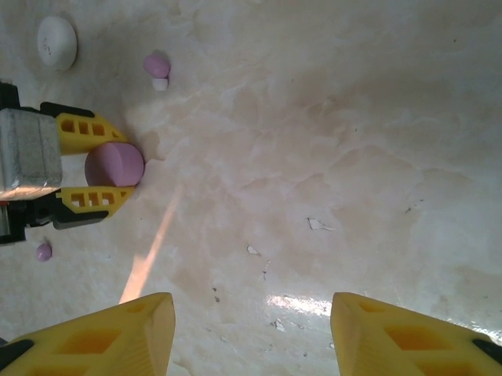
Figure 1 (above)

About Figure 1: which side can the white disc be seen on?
Left

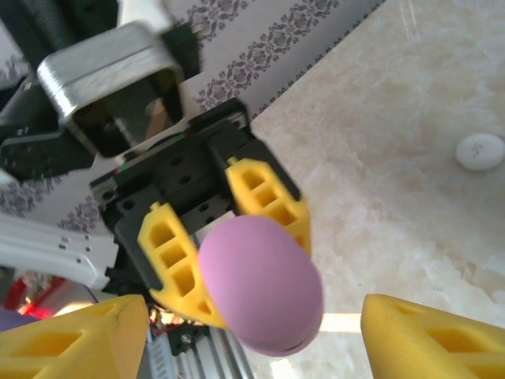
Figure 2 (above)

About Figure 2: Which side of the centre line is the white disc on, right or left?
Right

